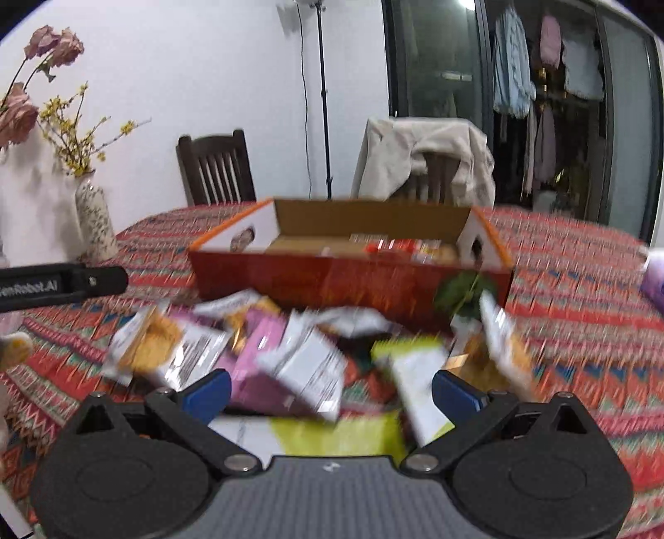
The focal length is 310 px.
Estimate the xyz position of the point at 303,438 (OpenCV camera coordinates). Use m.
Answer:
(-0.018, 0.085, 0.176)

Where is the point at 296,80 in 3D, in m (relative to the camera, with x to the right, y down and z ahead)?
(-0.218, -1.307, 1.495)

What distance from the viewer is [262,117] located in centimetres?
129.6

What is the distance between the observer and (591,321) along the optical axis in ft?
0.871

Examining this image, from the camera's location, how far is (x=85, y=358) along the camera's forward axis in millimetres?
257

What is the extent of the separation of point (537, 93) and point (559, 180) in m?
1.180

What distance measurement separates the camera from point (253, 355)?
0.199 m

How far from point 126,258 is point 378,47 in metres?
1.902

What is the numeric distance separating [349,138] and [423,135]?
0.808m

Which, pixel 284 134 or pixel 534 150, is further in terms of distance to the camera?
pixel 534 150

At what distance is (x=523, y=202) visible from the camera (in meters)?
2.914

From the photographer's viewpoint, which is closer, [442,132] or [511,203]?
[442,132]

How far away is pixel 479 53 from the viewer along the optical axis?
4.446 ft

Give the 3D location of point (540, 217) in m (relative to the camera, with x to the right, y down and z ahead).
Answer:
(0.507, -0.202, 0.614)

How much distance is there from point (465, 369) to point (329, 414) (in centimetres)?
9.6

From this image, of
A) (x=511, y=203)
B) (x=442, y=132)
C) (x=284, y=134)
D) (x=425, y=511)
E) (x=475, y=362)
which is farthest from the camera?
(x=511, y=203)

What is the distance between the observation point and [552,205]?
2.912 meters

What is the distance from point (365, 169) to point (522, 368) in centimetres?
114.2

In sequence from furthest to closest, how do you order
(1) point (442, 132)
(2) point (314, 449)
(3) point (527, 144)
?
(3) point (527, 144) > (1) point (442, 132) > (2) point (314, 449)

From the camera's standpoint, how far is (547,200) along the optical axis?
289.1cm

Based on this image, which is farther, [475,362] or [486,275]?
[486,275]

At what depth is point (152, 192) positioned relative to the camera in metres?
0.773

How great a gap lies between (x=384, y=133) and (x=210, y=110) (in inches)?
27.16
